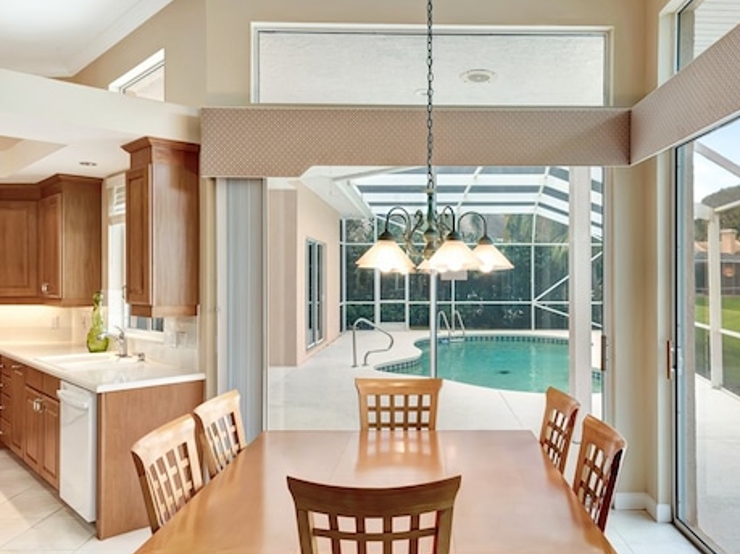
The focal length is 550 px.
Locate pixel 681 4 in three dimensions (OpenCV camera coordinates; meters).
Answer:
(1.80, -1.59, 2.96)

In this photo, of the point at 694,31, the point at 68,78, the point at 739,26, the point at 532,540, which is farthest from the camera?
the point at 68,78

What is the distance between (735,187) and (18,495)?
15.9ft

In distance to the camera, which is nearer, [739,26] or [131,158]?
[739,26]

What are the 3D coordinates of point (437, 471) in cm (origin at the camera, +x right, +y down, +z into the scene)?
(28, 77, 220)

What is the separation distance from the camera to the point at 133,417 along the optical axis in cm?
344

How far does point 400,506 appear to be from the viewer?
4.72 feet

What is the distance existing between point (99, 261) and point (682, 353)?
179 inches

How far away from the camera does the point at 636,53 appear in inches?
131

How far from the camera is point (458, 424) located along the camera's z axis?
3861 millimetres

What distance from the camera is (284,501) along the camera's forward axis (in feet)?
6.39

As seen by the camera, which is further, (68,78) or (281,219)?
(68,78)

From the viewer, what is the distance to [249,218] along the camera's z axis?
3589 mm

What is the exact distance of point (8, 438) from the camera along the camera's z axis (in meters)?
4.72

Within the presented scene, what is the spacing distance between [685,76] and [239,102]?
8.58 feet

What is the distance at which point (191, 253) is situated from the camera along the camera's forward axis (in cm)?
365

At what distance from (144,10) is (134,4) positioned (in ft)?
0.29

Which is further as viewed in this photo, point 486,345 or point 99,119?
point 486,345

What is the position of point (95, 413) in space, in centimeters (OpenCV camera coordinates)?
(-156, 78, 337)

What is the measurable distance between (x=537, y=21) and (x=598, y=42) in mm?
431

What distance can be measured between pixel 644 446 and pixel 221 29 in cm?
380

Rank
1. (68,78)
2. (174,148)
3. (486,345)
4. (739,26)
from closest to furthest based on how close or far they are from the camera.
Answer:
(739,26) < (174,148) < (486,345) < (68,78)

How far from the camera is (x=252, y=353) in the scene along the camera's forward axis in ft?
11.8
